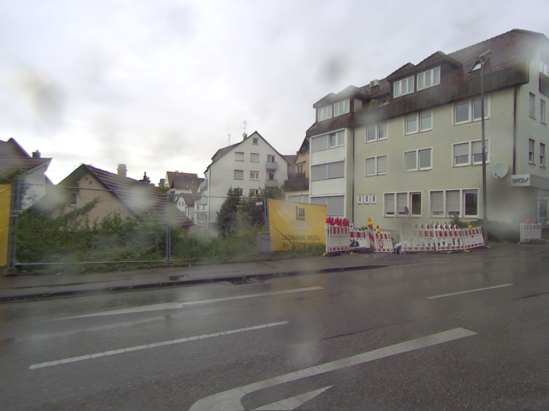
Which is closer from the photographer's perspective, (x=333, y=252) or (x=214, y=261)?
(x=214, y=261)

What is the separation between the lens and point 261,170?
53687 millimetres

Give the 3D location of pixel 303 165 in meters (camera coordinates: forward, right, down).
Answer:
(50.27, 4.27, -5.66)

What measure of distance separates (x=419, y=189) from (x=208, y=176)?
35.2 metres

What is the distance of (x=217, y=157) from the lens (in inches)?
2025

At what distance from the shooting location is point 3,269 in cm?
760

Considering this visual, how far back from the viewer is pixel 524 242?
60.9ft

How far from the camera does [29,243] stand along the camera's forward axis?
8.63 m

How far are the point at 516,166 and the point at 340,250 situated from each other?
46.6ft

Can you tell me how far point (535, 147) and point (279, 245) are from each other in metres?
20.1

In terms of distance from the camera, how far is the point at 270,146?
54.2 m

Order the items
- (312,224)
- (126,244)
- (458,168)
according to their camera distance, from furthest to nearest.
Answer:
(458,168) → (312,224) → (126,244)

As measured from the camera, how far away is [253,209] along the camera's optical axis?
42.8 metres

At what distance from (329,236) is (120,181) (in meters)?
13.1

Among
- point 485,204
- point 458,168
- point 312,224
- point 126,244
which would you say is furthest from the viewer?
point 458,168

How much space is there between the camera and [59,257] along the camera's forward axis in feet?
27.8

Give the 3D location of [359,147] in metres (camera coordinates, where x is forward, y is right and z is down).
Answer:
(29.55, 7.43, -4.86)

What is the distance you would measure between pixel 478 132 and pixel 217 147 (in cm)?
3918

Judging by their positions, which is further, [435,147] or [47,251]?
[435,147]

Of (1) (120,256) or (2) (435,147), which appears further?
(2) (435,147)

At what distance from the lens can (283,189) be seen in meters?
44.2

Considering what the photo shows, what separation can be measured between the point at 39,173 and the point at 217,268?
25285mm

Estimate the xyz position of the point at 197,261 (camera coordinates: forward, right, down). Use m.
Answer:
(9.67, -2.22, 1.55)
